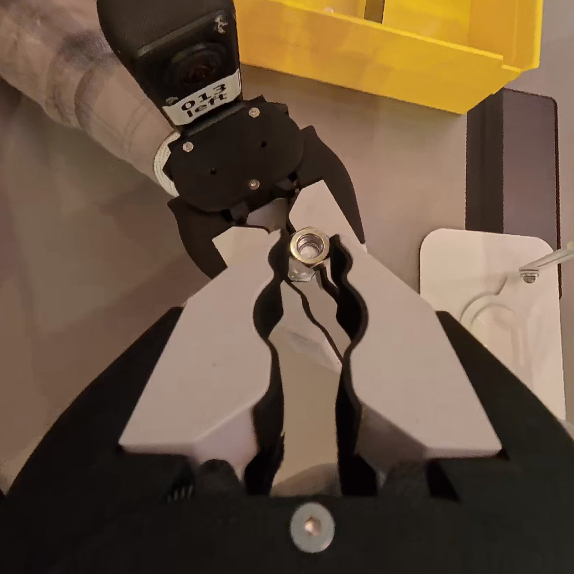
[request] How far does the spot at pixel x=230, y=271 sit from the spot at pixel x=444, y=56 in millimetres?
[reply] Best guess: 334 mm.
[request] Estimate the camera's range to the spot at pixel x=444, y=56. (Unit: millimetres)
[reply] 318 mm.
[request] Is the spot at pixel x=93, y=78 more remote from the camera than the spot at pixel x=119, y=177? Reply YES or NO.
[reply] NO
[request] What's the camera depth reading for the spot at pixel x=298, y=292 in millimetres?
[reply] The depth is 178 mm.
[request] Depth difference? the spot at pixel x=230, y=271 vs. the spot at pixel x=131, y=365. (Unit: millimetres)
[reply] by 28 mm
[request] distance camera the spot at pixel x=483, y=315
(Unit: millimetres)
[reply] I'd estimate 379 mm.
[request] Estimate the real-world distance between the spot at pixel x=483, y=315 and the spot at pixel x=93, y=78. (Unit: millimetres)
[reply] Just about 410 mm.
